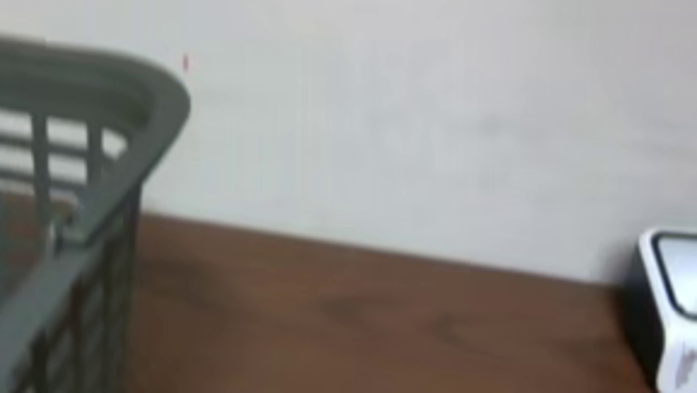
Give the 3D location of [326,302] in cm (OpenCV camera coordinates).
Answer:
(-2.2, 9.3, 69.8)

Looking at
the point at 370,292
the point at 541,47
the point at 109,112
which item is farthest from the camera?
the point at 370,292

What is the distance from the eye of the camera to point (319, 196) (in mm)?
758

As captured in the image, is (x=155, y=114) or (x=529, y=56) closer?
(x=155, y=114)

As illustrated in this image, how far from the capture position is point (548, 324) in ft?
2.342

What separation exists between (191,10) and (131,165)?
0.391 m

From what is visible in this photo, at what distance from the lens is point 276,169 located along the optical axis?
74.9 cm

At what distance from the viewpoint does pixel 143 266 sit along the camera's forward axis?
0.707m

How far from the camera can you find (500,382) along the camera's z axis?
25.35 inches

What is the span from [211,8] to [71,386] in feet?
1.401

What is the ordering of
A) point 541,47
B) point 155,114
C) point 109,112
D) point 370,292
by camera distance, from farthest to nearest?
point 370,292 > point 541,47 > point 109,112 > point 155,114

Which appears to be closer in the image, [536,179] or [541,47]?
[541,47]

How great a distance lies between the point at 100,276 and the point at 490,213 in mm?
476

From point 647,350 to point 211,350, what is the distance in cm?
34.3

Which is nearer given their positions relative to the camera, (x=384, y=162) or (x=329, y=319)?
(x=329, y=319)

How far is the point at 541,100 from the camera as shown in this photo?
692 mm

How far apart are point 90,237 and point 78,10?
1.556ft

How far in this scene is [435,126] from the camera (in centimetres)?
71.2

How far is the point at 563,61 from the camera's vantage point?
0.675 metres

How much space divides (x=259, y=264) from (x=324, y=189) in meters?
0.094

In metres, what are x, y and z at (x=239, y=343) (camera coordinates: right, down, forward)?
(-0.090, 0.120, 0.640)

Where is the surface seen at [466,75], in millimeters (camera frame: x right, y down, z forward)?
(97, -103, 688)

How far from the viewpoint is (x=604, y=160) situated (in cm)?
71.4
